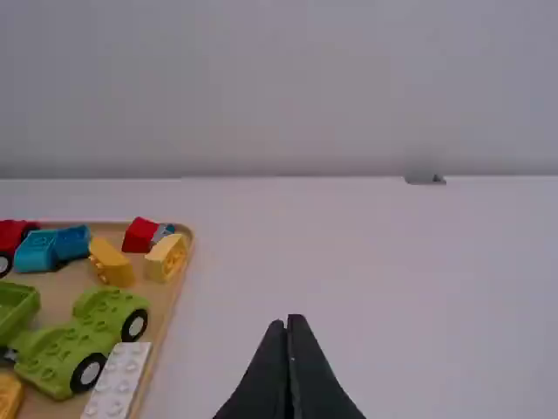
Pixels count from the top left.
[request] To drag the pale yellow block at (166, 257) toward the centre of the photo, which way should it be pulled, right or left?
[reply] right
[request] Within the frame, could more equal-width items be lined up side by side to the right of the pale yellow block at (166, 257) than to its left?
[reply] yes
